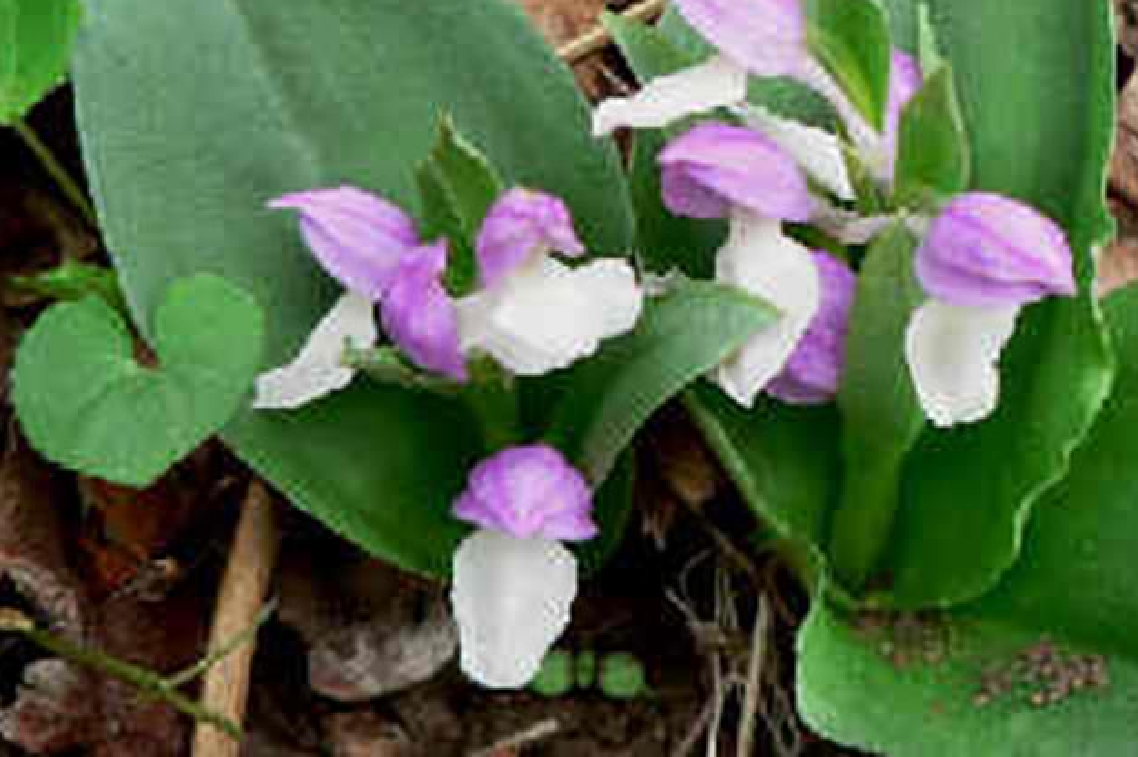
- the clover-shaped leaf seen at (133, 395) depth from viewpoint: 13.6 inches
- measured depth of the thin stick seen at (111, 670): 14.5 inches
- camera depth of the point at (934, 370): 13.5 inches
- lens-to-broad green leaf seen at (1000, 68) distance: 14.7 inches
